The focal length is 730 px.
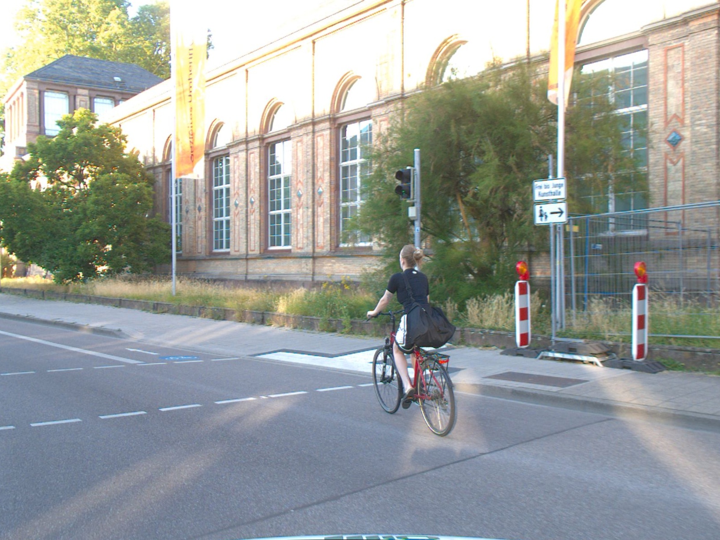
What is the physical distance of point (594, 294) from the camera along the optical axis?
15.3 meters

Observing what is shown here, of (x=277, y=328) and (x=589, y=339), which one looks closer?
(x=589, y=339)

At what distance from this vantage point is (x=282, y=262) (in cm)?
2869

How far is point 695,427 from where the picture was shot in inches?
295

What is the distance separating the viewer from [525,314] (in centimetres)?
1190

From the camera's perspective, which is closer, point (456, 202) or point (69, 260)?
point (456, 202)

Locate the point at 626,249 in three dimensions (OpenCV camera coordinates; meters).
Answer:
(5.49, -0.39, 15.13)

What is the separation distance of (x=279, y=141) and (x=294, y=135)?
1637 mm

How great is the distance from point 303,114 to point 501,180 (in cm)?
1504

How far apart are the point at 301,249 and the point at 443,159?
13338 millimetres

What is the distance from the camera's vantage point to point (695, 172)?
15752 millimetres

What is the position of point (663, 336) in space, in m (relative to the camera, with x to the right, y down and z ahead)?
(4.43, 0.92, 10.70)

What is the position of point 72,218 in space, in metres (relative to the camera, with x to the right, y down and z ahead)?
(-14.08, -2.43, 35.22)

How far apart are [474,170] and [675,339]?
19.2 ft

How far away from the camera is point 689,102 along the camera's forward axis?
16.0m

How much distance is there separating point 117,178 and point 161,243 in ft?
11.1

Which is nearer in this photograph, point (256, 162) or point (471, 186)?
point (471, 186)

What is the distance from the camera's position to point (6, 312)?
26.0 meters

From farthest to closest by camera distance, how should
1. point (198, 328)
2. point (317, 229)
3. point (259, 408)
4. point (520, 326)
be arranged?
point (317, 229) > point (198, 328) > point (520, 326) > point (259, 408)

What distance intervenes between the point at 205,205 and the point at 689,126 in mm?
23088

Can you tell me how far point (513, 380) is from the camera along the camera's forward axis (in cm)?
960

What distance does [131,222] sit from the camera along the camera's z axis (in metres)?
31.8

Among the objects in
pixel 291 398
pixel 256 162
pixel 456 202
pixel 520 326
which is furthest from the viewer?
pixel 256 162
